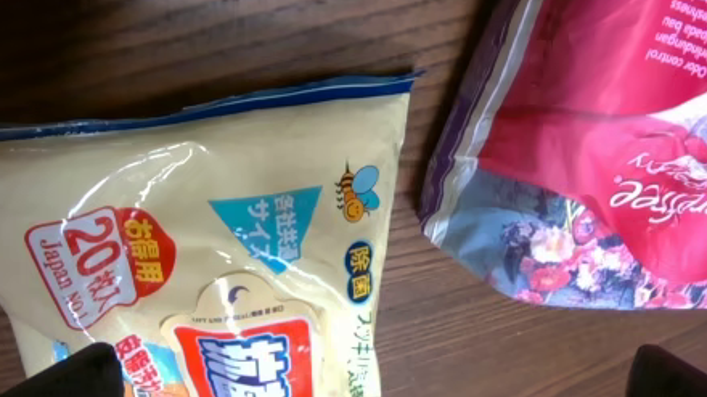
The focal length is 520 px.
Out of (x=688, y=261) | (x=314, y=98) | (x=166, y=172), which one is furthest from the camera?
(x=688, y=261)

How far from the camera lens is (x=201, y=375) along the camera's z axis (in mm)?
170

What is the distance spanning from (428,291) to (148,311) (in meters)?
0.12

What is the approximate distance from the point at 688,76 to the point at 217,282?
145 mm

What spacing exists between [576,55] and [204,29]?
10.3cm

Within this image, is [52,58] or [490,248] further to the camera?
[490,248]

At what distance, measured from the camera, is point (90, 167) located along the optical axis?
0.13 metres

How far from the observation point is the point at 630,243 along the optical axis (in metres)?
0.17

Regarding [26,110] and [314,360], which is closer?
[26,110]

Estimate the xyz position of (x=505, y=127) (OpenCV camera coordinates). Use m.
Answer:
(0.046, -0.021, 0.157)

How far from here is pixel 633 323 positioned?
0.990 feet

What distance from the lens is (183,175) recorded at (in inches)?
5.35

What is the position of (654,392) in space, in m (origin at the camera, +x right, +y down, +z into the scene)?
(0.050, 0.032, 0.086)

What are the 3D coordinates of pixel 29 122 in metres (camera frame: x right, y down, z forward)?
(-0.089, -0.021, 0.144)

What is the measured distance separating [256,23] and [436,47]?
0.06m

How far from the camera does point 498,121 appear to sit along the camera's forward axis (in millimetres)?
159

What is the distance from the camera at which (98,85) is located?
0.14 m

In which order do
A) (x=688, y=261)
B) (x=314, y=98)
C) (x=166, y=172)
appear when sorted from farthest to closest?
(x=688, y=261), (x=314, y=98), (x=166, y=172)

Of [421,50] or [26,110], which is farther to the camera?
[421,50]

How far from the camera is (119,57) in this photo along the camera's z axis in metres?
0.14

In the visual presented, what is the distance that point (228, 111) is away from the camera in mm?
142

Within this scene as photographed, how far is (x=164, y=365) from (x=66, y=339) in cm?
3.2

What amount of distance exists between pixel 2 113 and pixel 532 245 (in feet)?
0.51
